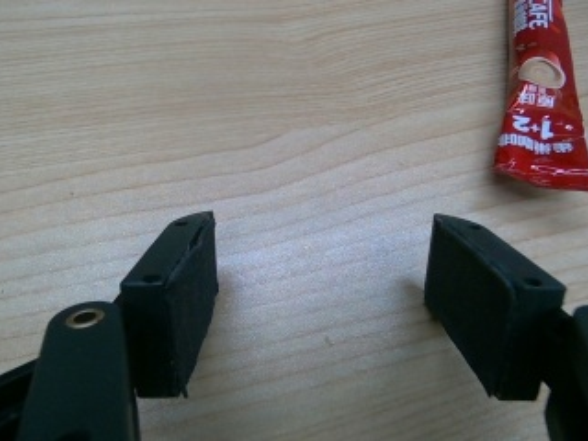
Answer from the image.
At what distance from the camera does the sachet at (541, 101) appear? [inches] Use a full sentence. The sachet at (541, 101) is at a depth of 5.2 inches.
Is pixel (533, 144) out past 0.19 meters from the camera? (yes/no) no
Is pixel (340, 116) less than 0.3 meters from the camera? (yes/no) yes
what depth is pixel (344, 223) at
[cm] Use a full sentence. The distance between the lens and pixel (344, 223) is 12.0 centimeters.
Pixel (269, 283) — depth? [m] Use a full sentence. Seen from the camera, pixel (269, 283) lies at a depth of 0.110 meters.
